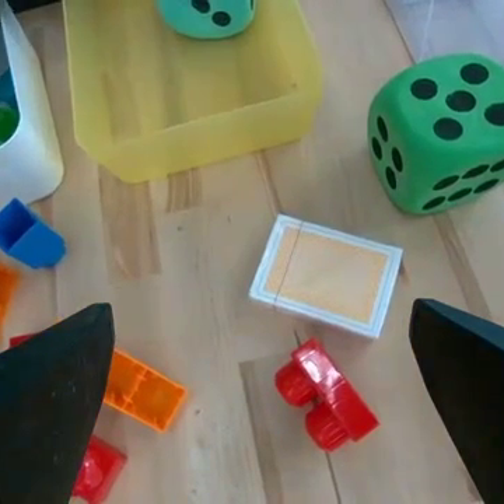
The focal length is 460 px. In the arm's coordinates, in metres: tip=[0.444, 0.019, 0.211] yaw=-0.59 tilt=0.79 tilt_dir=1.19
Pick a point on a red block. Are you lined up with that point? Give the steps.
Red block: at (324, 395)
Where the gripper would land if lowered straight down: (310, 399)
Error right in the image ≈ 0.009 m
Error up in the image ≈ 0.001 m
Image right, in the arm's axes = (cos(yaw), sin(yaw)) = (cos(-0.59), sin(-0.59)) = (0.831, -0.556)
Image up, in the arm's axes = (-sin(yaw), cos(yaw)) = (0.556, 0.831)
Move = error right · image right + error up · image up = 0.009 · (0.831, -0.556) + 0.001 · (0.556, 0.831) = (0.008, -0.004) m
Target = tip + move = (0.444, 0.019) + (0.008, -0.004) = (0.452, 0.015) m
Distance to move = √(0.008² + (-0.004)²) = 0.009 m
Lined up (within 0.02 m)? 0.009 < 0.02, so yes
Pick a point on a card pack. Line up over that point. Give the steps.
Card pack: at (325, 275)
Where the gripper would land if lowered straight down: (310, 399)
Error right in the image ≈ 0.016 m
Error up in the image ≈ 0.082 m
Image right, in the arm's axes = (cos(yaw), sin(yaw)) = (cos(-0.59), sin(-0.59)) = (0.831, -0.556)
Image up, in the arm's axes = (-sin(yaw), cos(yaw)) = (0.556, 0.831)
Move = error right · image right + error up · image up = 0.016 · (0.831, -0.556) + 0.082 · (0.556, 0.831) = (0.059, 0.059) m
Target = tip + move = (0.444, 0.019) + (0.059, 0.059) = (0.503, 0.078) m
Distance to move = √(0.059² + 0.059²) = 0.083 m
Lined up already (within 0.02 m)? 0.083 ≥ 0.02, so no
